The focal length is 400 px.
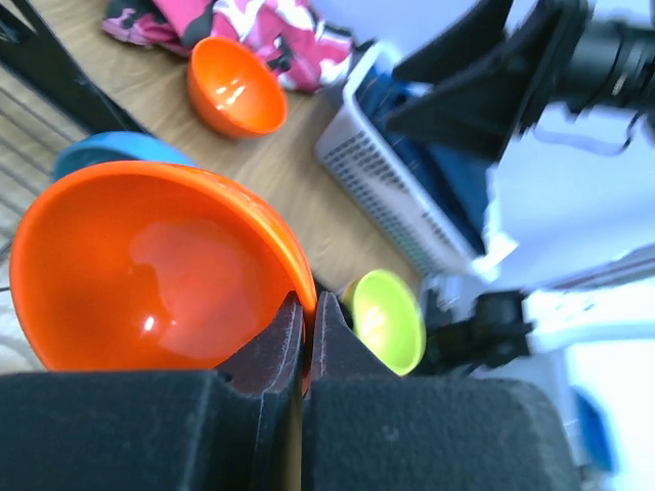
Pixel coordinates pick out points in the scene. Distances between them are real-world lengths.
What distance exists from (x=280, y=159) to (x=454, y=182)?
23.6cm

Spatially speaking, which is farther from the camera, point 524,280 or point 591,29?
point 524,280

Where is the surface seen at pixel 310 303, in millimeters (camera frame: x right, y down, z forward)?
(-6, 17, 126)

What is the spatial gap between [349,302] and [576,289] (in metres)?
0.595

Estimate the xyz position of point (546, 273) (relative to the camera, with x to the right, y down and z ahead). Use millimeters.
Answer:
(451, 48, 832)

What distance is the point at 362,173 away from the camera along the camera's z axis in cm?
52.8

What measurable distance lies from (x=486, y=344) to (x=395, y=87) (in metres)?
0.369

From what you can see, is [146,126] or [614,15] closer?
[614,15]

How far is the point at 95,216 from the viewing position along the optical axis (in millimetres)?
143

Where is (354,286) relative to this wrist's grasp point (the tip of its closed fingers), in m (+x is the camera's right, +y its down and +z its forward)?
(0.031, 0.019, 0.263)

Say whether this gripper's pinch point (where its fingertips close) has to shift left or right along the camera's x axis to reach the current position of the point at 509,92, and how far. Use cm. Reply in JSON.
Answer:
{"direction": "right", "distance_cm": 11.6}

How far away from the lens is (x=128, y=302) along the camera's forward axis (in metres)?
0.165

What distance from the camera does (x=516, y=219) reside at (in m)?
0.770

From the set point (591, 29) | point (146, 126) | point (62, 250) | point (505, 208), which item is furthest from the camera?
point (505, 208)

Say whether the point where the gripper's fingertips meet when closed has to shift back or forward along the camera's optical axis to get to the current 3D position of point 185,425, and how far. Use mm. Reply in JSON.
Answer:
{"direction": "back", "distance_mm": 116}

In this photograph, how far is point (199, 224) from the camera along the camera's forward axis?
163 millimetres

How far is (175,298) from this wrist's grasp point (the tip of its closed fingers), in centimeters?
6.5

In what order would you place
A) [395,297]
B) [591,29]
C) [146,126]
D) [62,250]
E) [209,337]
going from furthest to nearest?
[395,297], [146,126], [591,29], [209,337], [62,250]

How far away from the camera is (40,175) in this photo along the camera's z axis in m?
0.299

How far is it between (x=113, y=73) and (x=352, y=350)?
0.403 m

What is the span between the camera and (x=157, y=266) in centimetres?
16.8

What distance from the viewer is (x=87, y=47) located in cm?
36.6

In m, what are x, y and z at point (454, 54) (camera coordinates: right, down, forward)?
(0.101, -0.158, 0.320)

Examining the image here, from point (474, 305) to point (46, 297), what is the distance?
1.637ft

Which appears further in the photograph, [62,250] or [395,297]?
[395,297]

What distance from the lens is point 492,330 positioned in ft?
1.611

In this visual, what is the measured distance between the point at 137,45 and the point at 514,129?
376 mm
